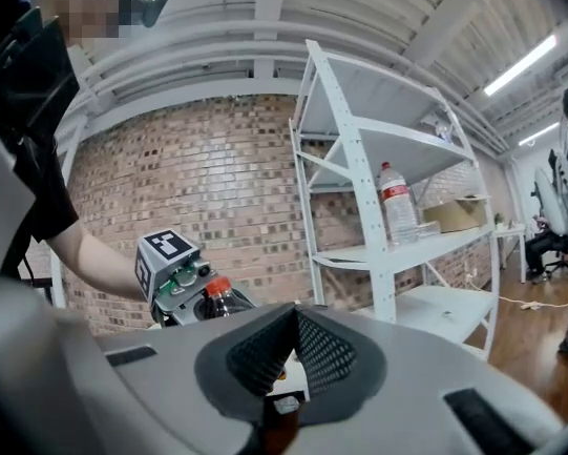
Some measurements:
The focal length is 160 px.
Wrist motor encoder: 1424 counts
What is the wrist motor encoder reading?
The wrist motor encoder reads 1424 counts.
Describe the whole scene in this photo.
A wide-angle view shows a gripper in the foreground, with a brick wall and a white metal shelving unit behind it. A person's arm reaches in on the left beside a device with black-and-white square markers on it. On the right there is a wooden floor, and part of someone seated can be seen.
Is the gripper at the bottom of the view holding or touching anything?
It is hard to tell, because the dark textured fingers hide most of what may be between them.
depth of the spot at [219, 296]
Looks like 17.7 centimetres.
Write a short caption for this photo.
Gripper view of a brick-walled workspace with white shelves
